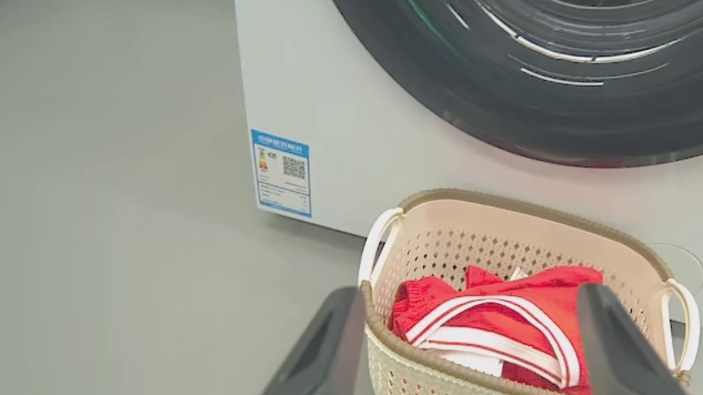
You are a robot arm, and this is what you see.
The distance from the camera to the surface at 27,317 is 0.497m.
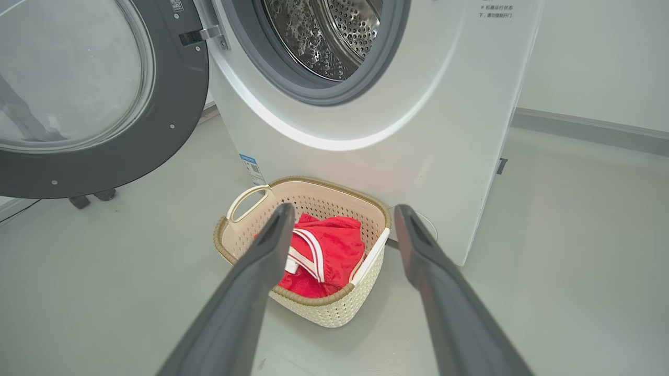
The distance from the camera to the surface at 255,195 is 0.720m.
